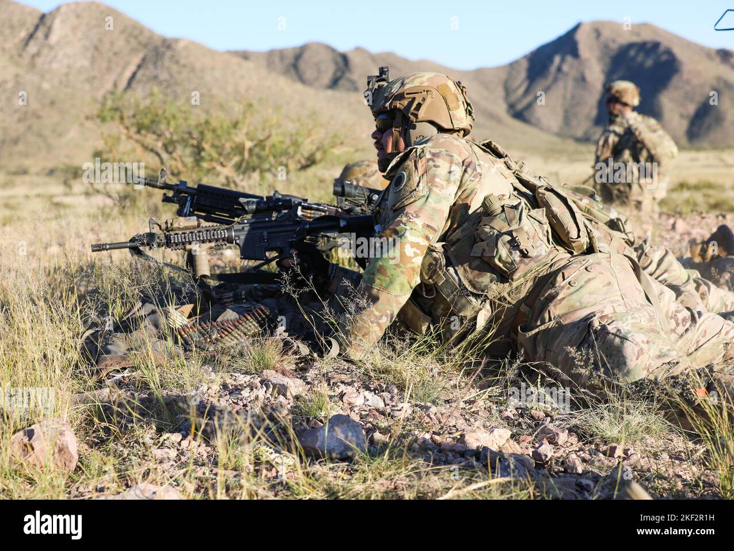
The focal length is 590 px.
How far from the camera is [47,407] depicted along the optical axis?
2874 mm

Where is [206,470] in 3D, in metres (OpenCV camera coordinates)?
(-0.67, 0.82, 2.49)

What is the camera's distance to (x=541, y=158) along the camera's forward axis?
56.4 meters

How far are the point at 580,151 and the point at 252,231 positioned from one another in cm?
7602

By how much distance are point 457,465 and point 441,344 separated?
1303 mm

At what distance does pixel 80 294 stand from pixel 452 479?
12.4ft

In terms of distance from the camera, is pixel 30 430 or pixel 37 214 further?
pixel 37 214

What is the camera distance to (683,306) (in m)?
3.87

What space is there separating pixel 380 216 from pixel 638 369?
185cm

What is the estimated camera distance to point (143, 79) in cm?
4997

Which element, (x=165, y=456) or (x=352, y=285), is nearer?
(x=165, y=456)

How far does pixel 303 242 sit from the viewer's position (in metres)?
4.39

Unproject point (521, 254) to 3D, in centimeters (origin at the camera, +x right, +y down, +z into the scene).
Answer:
(89, -12, 341)

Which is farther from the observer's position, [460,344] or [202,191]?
[202,191]

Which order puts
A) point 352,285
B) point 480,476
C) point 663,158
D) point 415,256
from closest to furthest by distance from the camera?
point 480,476 → point 415,256 → point 352,285 → point 663,158

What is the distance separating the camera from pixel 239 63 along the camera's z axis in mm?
46941

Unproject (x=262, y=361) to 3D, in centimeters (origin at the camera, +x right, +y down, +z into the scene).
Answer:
(-62, 51, 354)

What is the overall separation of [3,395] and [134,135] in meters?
10.5

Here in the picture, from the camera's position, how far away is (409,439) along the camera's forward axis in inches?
103

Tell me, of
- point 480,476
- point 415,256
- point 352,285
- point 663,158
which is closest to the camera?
point 480,476

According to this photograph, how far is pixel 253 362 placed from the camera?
11.6 feet

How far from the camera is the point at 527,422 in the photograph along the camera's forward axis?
3.15 metres

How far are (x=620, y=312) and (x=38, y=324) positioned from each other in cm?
341
